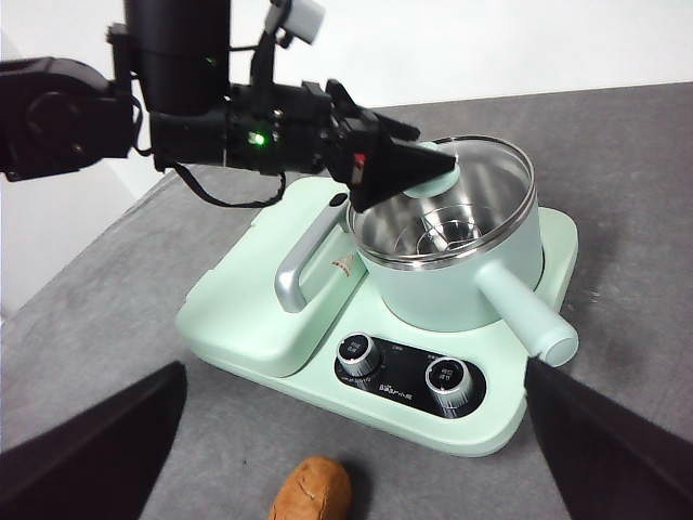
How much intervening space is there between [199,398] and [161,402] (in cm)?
45.6

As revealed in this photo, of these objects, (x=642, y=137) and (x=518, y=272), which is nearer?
(x=518, y=272)

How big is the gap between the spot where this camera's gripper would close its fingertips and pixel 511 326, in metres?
0.23

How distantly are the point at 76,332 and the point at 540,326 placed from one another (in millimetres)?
652

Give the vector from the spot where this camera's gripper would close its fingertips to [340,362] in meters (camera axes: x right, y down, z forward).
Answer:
(-0.013, 0.059, 0.290)

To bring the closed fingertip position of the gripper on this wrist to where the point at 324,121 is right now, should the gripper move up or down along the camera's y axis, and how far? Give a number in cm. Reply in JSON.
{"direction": "up", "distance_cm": 12.2}

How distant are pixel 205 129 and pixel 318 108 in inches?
2.96

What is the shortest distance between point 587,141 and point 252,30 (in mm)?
614

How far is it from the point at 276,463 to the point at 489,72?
2.044ft

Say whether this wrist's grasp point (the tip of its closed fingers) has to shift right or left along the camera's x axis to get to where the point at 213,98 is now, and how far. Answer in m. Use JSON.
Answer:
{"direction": "left", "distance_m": 0.091}

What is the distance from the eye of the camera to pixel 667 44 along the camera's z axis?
613 mm

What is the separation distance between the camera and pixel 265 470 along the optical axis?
44.2 cm

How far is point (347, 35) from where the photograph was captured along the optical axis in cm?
81.3

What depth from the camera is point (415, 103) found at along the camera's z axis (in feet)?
2.78

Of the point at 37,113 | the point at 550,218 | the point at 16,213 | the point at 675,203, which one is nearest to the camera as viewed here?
the point at 37,113

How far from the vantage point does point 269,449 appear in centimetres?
45.6

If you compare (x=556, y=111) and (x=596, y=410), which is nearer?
(x=596, y=410)

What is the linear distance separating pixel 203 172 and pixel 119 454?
0.91 meters

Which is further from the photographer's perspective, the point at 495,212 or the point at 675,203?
the point at 675,203

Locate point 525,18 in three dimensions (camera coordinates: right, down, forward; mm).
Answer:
(233, -328, 671)

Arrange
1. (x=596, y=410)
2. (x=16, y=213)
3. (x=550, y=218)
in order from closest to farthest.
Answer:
1. (x=596, y=410)
2. (x=550, y=218)
3. (x=16, y=213)

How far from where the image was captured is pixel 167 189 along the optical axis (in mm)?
942

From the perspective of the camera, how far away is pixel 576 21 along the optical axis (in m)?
0.64

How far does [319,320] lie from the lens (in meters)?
0.45

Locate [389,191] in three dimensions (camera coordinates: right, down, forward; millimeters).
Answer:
(26, -51, 369)

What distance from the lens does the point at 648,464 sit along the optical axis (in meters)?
0.08

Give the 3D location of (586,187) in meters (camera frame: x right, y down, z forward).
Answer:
(0.262, -0.080, 0.556)
